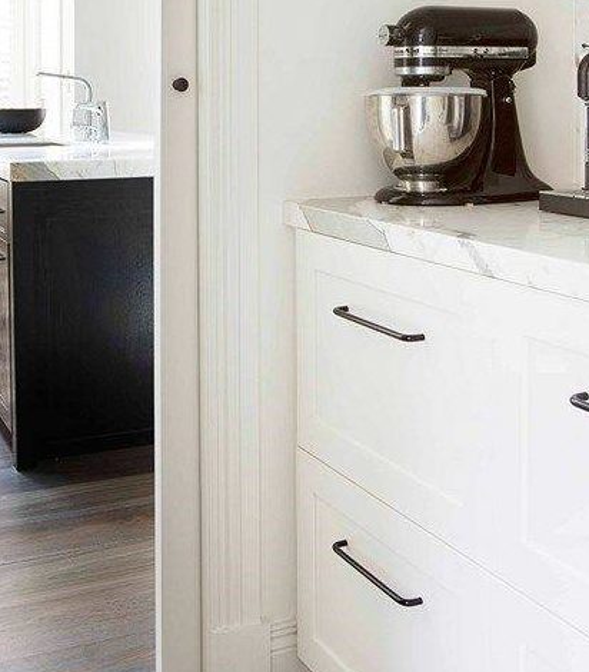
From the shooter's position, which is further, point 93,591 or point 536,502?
point 93,591

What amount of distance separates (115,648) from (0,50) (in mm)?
7332

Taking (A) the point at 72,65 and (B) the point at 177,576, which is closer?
(B) the point at 177,576

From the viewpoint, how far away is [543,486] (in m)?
1.28

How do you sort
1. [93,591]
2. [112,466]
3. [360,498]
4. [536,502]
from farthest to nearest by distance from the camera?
[112,466] > [93,591] > [360,498] > [536,502]

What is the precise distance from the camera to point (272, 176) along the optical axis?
1.83 meters

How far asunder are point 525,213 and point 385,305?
1.01ft

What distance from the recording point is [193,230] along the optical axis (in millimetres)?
1828

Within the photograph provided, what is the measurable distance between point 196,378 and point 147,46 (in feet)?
18.2

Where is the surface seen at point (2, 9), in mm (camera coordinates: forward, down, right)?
(8482, -2659, -2383)

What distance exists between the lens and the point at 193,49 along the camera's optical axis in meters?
1.76

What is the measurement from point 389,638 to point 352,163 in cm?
81

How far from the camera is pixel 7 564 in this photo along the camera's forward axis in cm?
258

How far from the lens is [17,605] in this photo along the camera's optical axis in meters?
2.36

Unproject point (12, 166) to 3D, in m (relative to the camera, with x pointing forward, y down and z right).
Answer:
(3.00, -0.48, -0.80)

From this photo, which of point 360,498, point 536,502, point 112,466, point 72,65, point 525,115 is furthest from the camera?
point 72,65

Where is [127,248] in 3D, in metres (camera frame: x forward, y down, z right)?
(3.22, -0.27, -0.51)

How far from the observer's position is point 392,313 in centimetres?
157

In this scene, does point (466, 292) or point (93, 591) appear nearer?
point (466, 292)

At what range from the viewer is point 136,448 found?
3392 millimetres

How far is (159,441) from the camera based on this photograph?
188 cm

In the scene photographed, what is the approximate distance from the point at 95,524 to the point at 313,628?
108cm

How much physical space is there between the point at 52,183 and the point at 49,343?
48cm
